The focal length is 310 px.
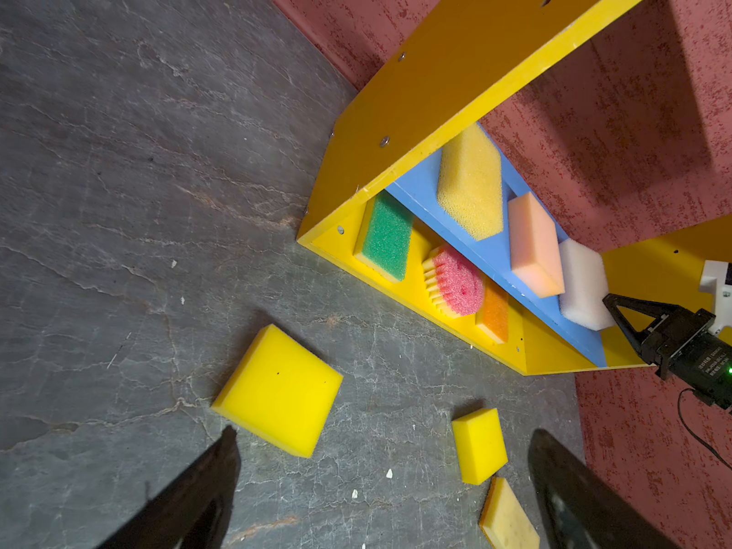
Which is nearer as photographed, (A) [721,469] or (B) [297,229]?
(B) [297,229]

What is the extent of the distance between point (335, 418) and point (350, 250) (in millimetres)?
174

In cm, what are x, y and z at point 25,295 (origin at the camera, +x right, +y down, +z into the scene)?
(-21.3, 1.2, 20.7)

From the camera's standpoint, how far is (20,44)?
0.787 feet

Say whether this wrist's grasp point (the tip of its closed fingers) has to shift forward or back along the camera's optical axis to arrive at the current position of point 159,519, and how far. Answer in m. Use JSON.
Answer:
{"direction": "back", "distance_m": 0.027}

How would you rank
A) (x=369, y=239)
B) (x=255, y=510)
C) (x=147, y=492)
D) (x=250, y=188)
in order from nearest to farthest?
(x=147, y=492) < (x=255, y=510) < (x=250, y=188) < (x=369, y=239)

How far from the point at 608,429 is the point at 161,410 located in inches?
35.86

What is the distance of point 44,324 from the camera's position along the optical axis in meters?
0.209

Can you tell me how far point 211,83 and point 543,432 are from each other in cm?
39.5

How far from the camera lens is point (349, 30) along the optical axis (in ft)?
1.487

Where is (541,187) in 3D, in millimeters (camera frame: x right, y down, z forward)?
(350, -163, 593)

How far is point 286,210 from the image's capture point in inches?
13.67

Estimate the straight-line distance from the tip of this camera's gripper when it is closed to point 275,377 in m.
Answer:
0.185

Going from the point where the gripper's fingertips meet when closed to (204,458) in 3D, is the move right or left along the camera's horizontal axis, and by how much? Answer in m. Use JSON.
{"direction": "left", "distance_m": 0.047}

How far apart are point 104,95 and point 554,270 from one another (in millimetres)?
461

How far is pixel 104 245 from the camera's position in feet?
0.781

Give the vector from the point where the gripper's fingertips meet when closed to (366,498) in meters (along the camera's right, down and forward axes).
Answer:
(-0.003, 0.161, 0.220)

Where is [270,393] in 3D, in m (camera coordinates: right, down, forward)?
(-0.076, 0.089, 0.254)

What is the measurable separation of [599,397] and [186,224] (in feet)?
3.105

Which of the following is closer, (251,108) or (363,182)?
(363,182)

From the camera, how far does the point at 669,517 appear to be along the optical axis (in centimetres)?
58.1

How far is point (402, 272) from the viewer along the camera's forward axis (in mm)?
393

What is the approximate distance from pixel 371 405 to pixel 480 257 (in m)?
0.193

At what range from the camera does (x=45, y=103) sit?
23.9cm

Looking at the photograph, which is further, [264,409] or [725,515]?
[725,515]

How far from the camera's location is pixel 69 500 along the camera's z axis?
0.195m

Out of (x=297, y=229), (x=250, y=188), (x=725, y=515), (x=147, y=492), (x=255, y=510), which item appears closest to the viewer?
(x=147, y=492)
